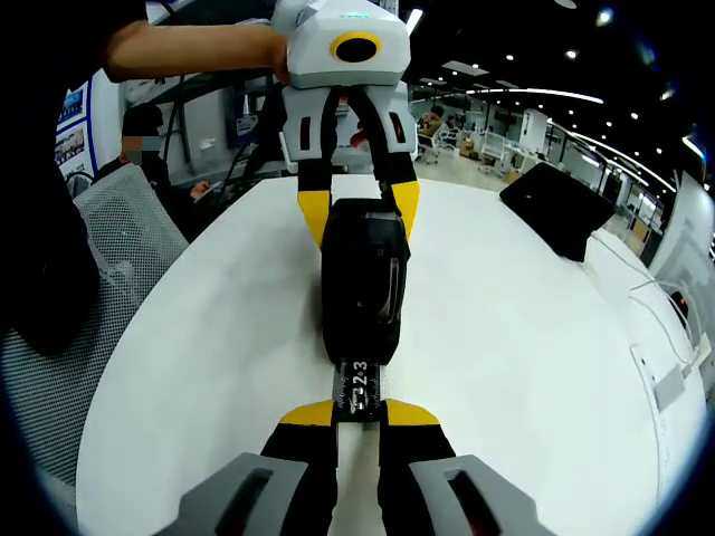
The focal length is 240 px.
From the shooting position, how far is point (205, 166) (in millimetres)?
1033

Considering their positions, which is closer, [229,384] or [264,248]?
[229,384]

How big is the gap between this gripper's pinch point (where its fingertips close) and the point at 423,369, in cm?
4.7

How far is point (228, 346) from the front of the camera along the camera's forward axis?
0.515 ft

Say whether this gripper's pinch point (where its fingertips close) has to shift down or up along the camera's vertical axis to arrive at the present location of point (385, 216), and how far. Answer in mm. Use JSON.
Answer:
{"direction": "up", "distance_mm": 99}

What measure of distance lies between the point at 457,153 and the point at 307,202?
530.1cm

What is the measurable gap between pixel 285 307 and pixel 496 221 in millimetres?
349

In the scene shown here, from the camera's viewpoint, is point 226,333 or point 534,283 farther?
point 534,283

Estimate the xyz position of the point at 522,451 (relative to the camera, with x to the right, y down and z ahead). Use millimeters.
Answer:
(106, 109, 97)

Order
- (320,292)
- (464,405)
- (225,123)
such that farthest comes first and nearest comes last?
1. (225,123)
2. (320,292)
3. (464,405)

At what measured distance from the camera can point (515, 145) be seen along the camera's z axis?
341.1 cm

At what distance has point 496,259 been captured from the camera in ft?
0.83

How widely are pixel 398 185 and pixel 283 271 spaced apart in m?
0.14

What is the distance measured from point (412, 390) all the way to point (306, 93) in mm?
212

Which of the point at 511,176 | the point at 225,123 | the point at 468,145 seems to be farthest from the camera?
the point at 468,145

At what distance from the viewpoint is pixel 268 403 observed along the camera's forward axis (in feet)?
0.42

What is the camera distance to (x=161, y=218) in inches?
8.98

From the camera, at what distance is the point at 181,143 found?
50.23 inches

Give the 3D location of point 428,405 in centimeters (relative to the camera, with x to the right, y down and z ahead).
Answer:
(4.3, 7.6, 13.0)

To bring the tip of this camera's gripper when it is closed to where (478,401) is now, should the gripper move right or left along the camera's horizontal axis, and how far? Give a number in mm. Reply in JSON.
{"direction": "right", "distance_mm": 75}

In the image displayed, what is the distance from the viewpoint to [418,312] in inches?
7.48

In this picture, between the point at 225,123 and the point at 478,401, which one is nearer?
the point at 478,401

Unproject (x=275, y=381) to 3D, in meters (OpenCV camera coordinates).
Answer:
(-0.056, 0.064, 0.140)

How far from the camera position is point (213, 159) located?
1.16 m

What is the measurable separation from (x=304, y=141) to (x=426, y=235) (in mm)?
197

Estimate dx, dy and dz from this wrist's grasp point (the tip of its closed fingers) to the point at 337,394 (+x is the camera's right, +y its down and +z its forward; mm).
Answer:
(-17, 2, 0)

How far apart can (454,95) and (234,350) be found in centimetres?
609.7
